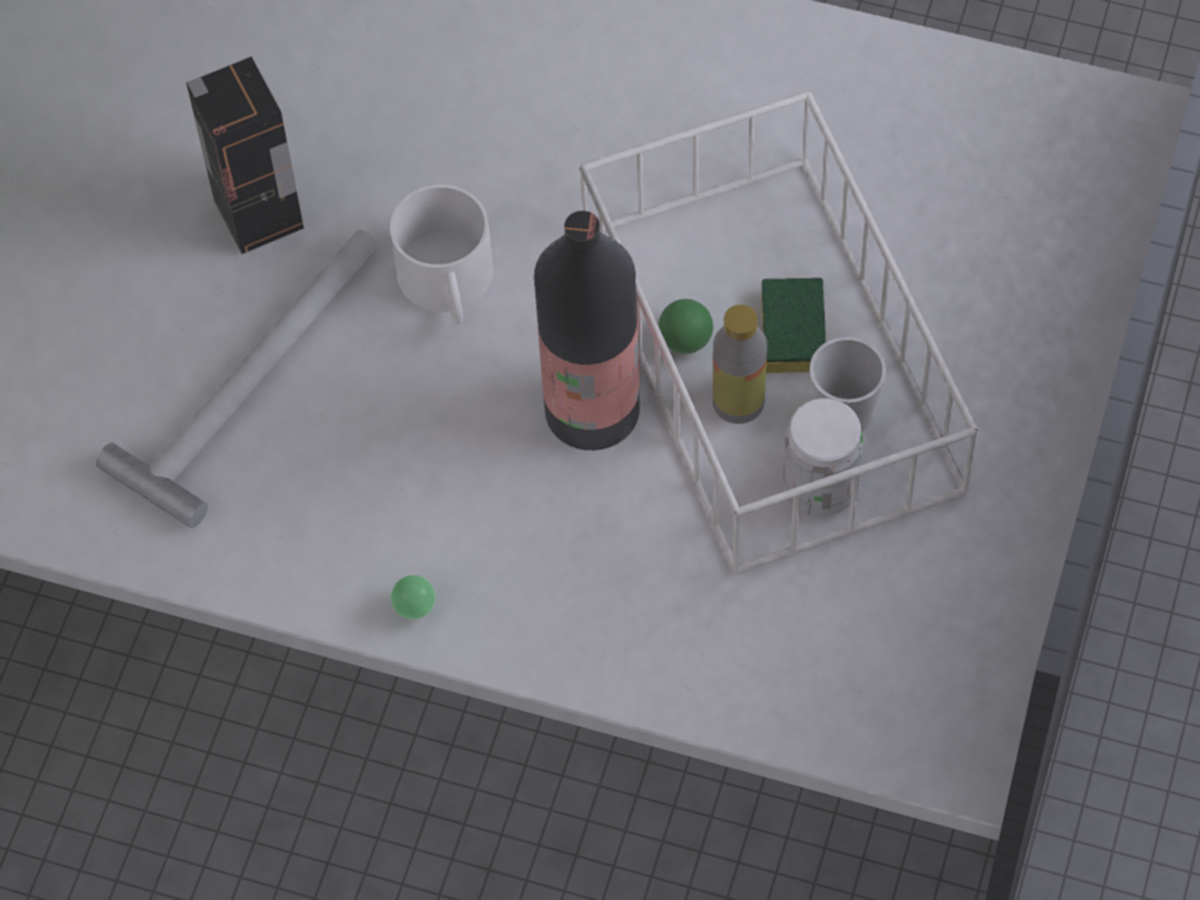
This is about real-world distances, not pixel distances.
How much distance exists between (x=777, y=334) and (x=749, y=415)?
0.273 feet

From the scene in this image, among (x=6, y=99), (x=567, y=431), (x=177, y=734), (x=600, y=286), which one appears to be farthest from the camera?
(x=177, y=734)

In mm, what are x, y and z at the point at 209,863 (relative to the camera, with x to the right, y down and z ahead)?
(-438, 464, 3609)

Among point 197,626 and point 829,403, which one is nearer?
point 829,403

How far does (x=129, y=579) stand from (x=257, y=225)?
0.369 meters

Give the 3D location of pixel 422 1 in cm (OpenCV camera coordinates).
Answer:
(-17.6, -44.6, 319.8)

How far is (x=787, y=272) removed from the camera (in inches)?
119.44

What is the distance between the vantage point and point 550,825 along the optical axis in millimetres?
3621

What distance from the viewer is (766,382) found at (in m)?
2.977

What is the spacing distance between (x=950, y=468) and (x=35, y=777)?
4.157 ft

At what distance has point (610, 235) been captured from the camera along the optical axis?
291.9 centimetres

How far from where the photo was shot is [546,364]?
9.349ft

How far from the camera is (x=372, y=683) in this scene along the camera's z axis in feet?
12.177

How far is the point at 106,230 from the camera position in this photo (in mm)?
3076

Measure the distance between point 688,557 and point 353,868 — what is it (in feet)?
2.879

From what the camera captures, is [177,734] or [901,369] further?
[177,734]

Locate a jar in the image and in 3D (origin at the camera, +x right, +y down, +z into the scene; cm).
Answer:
(822, 454), at (19.5, 0.4, 281.7)

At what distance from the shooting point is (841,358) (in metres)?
2.920
